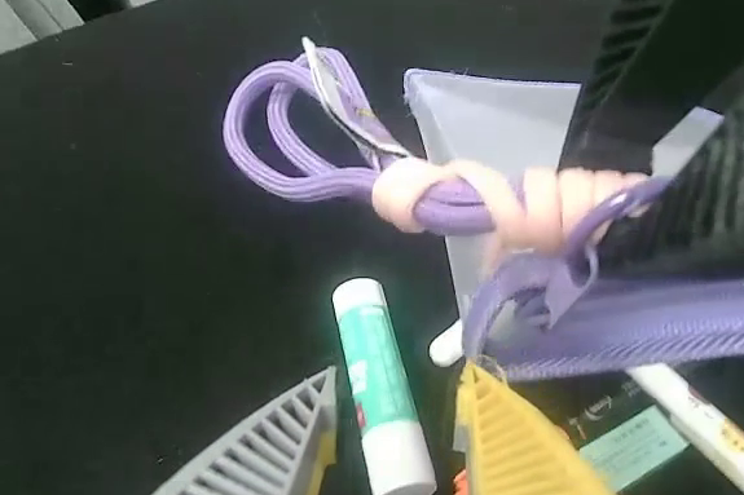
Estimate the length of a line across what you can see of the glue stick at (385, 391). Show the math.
True size ~ 1.9 cm
Endpoints: (354, 398), (408, 386)
Apparent size = sqrt((408 - 354)**2 + (398 - 386)**2) = 55 px
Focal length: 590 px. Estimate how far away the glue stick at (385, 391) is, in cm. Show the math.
Depth = focal length * true size / apparent size = 590 * 1.9 / 55 = 20.4 cm
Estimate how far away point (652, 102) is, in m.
0.102
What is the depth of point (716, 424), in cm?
18.5
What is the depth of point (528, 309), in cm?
13.1
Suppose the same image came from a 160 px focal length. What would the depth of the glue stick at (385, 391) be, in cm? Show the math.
Depth = focal length * true size / apparent size = 160 * 1.9 / 55 = 5.5 cm
